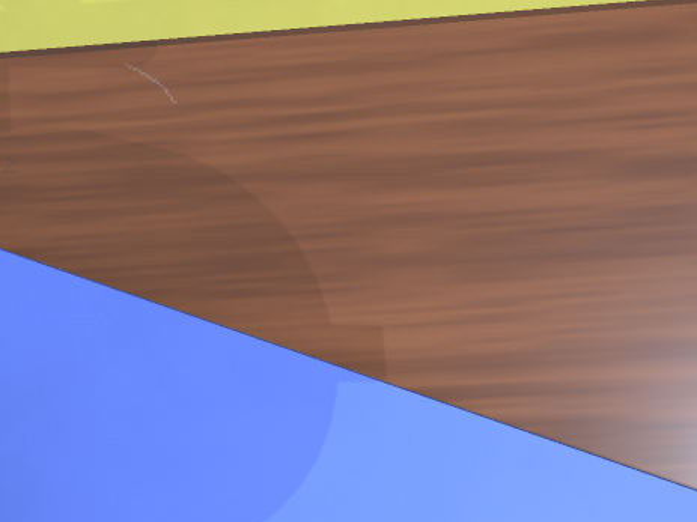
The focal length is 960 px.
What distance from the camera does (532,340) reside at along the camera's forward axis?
0.206m

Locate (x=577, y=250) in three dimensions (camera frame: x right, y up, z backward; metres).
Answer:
(0.050, 0.002, -0.205)

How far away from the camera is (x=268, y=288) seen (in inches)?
8.42

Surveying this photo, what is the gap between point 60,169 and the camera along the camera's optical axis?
0.723 ft

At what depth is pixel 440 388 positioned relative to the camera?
209 millimetres

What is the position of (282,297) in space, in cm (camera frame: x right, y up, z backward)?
(-1.5, -0.8, -21.4)

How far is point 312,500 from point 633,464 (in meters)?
0.071

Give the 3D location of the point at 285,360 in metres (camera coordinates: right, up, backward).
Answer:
(-0.014, -0.022, -0.211)

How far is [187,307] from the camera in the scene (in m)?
0.216

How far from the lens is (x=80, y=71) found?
0.722 ft

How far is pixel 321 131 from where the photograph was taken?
213 millimetres

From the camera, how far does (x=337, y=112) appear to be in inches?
8.35

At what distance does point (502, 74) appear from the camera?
0.207 m
